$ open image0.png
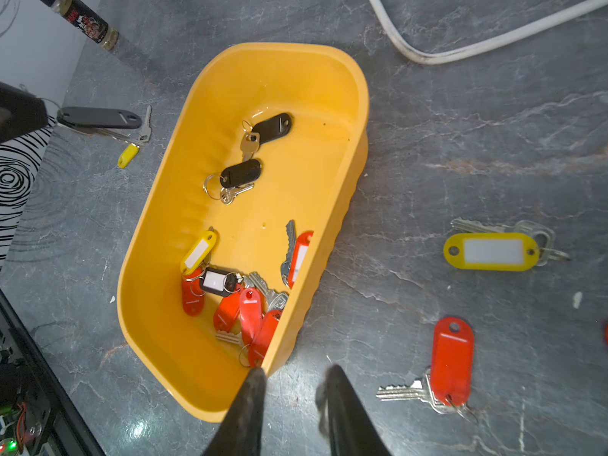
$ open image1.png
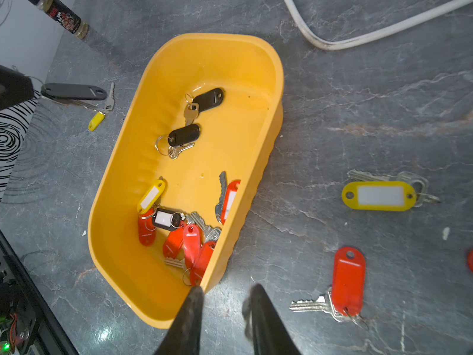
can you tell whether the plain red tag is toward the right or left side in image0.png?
Right.
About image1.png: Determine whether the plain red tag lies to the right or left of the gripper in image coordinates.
Right.
